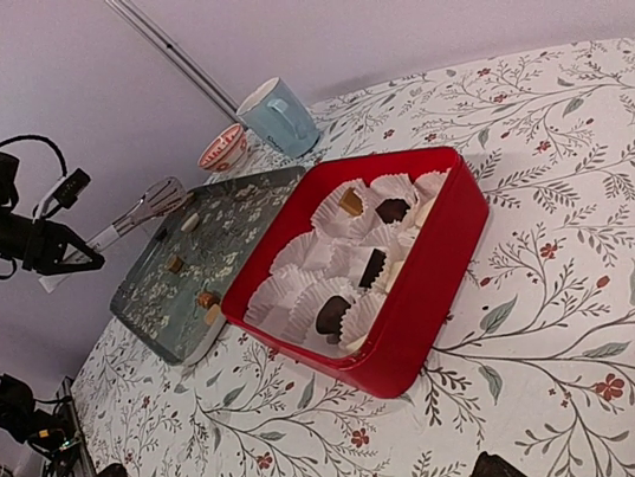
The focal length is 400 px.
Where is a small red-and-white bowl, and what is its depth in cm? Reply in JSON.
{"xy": [224, 146], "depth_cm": 74.1}
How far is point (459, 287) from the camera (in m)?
0.275
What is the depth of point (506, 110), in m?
0.342
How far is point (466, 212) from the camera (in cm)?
27.0
